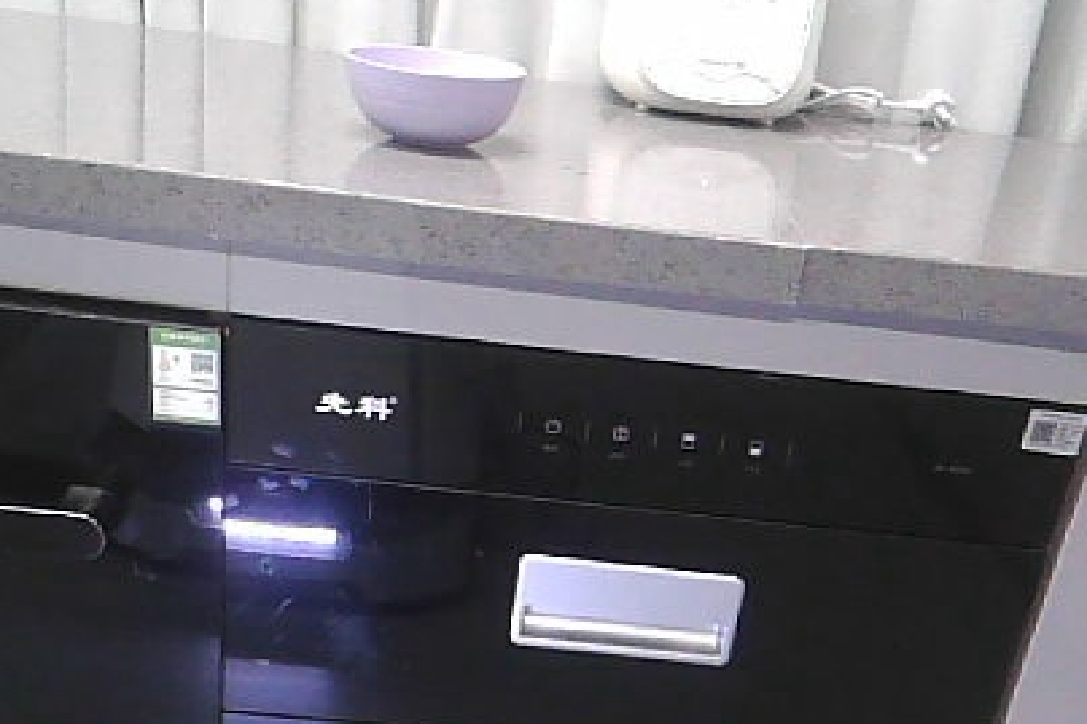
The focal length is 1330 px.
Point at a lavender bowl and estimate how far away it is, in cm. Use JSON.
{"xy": [431, 98], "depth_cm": 93.4}
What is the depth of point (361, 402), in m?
0.902
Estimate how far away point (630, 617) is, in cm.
97.7
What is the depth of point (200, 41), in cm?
133.5
